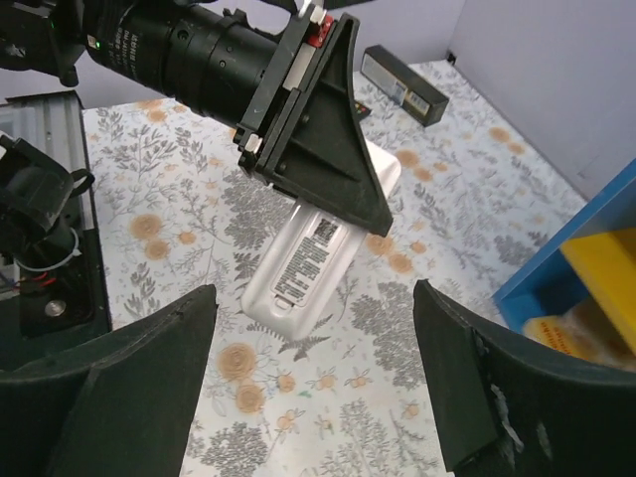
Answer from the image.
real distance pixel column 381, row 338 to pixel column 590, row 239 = 23.6 cm
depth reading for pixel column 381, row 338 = 44.8 cm
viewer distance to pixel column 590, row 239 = 38.0 cm
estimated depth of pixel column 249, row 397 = 39.5 cm
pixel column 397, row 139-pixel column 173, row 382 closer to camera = pixel column 173, row 382
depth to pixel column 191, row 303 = 12.0 cm
